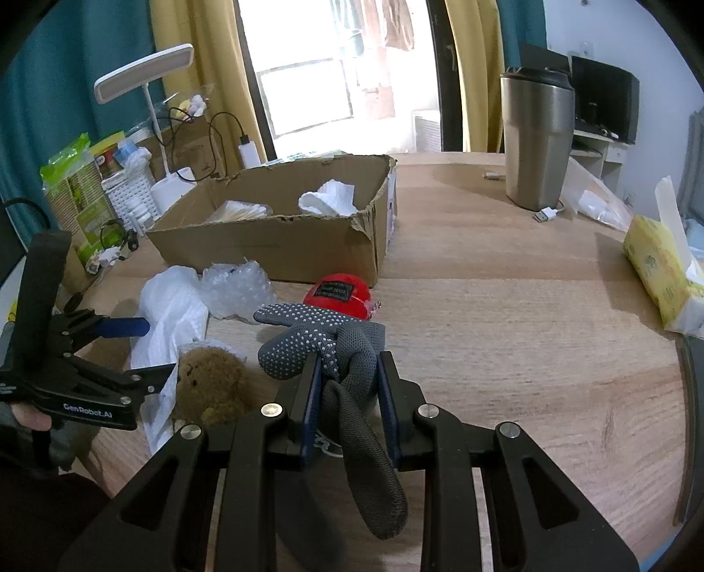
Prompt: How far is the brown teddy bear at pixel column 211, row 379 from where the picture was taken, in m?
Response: approximately 0.138 m

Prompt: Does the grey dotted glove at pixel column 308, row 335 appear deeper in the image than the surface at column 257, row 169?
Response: no

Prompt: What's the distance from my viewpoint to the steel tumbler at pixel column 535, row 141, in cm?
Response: approximately 20.1 cm

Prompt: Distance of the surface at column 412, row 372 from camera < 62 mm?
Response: no

